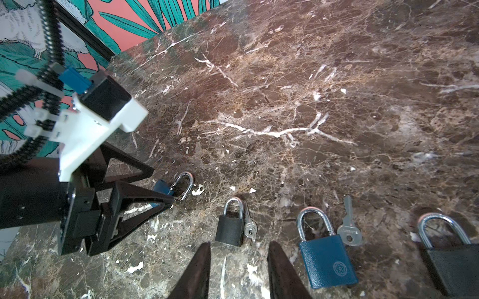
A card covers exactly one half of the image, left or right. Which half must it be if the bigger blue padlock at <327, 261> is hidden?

right

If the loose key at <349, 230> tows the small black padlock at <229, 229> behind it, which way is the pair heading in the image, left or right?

right

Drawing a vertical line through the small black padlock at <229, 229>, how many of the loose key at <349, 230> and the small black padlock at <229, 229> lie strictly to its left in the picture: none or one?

none

